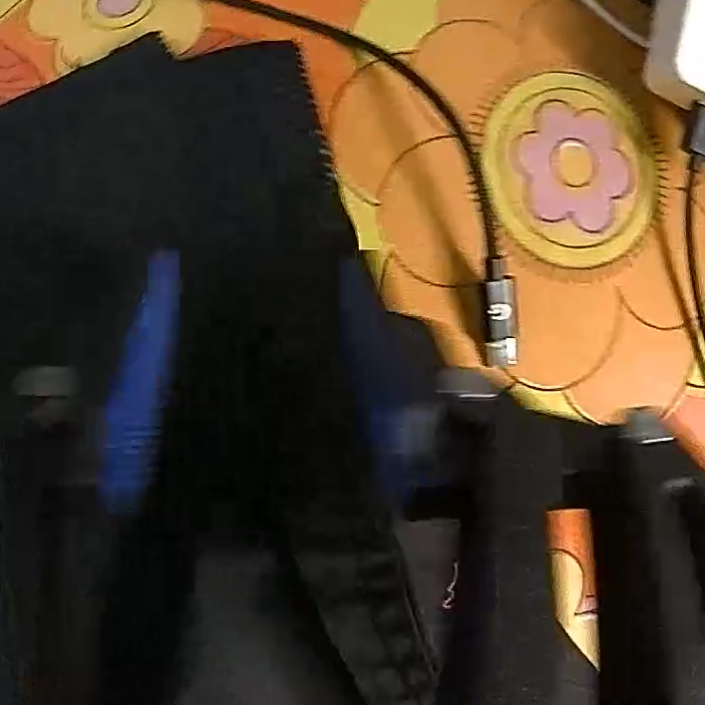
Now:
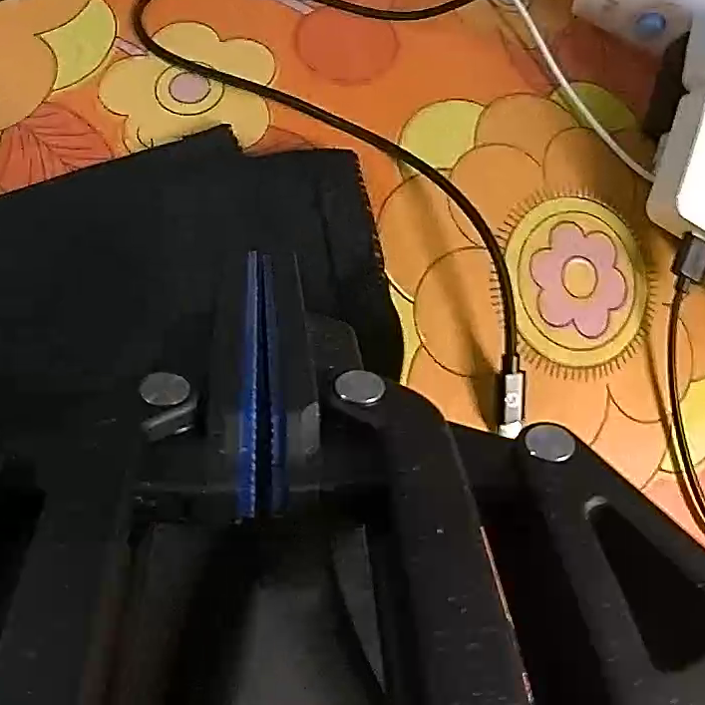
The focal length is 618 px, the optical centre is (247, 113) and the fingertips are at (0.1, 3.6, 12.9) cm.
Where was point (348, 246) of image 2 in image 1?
[291, 147]
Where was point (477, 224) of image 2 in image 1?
[445, 110]
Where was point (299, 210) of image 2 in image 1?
[237, 113]
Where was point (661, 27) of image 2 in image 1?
out of view
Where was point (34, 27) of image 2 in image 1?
out of view
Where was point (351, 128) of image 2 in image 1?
[294, 19]
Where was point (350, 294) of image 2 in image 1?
[293, 199]
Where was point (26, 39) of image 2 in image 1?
out of view
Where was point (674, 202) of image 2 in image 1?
[674, 68]
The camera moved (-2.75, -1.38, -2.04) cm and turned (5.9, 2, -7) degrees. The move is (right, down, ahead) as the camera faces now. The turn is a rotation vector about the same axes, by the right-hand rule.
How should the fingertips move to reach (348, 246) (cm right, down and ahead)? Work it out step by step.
In image 1: (291, 147)
Lens distortion: small
Corrected for the turn = (291, 147) rotated by (-5.9, -2, 7) degrees = (261, 215)
Parallax in x = 261 - 348 = -87 px
Pixels from centre = 261 - 247 = 14 px
Depth = (focal length * move right - pixels from centre * move ahead) / parallax = (618 * (-2.75) - 14 * (-2.04)) / (-87) = (-1699.5 - (-28.56)) / (-87) = -1670.94 / (-87) = 19.2 cm
Right of the camera ≈ 3.2 cm
Down from the camera ≈ 4.3 cm
Offset = (right, down, depth) - fingertips = (3.2, 4.3, 19.2) - (0.1, 3.6, 12.9) = (3.1, 0.7, 6.3) cm
Between the fingers? no
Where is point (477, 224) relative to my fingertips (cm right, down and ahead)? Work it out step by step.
In image 1: (445, 110)
Lens distortion: too large to triangulate
Estimated depth ≈ 18.4 cm
Right of the camera ≈ 7.3 cm
Down from the camera ≈ 3.5 cm
Offset = (right, down, depth) - fingertips = (7.3, 3.5, 18.4) - (0.1, 3.6, 12.9) = (7.2, -0.1, 5.5) cm
Between the fingers? no
